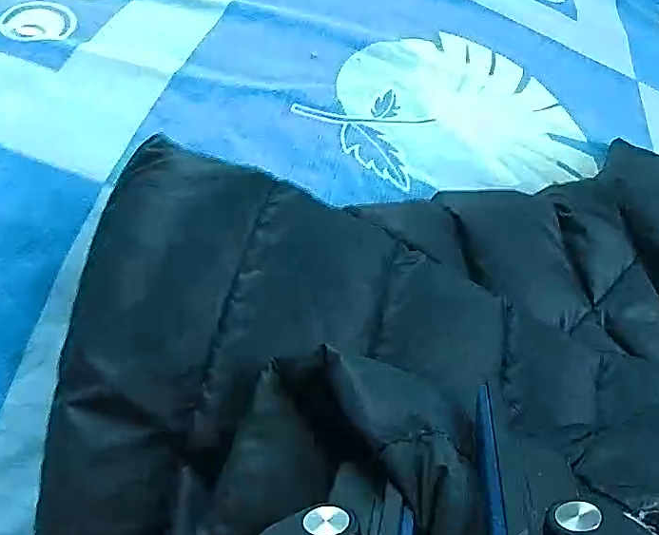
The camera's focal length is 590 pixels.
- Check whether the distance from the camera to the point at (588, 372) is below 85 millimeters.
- Nope
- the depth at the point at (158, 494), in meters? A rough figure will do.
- 0.11 meters
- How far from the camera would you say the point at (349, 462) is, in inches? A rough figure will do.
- 4 inches
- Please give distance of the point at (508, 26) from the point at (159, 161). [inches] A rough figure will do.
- 10 inches
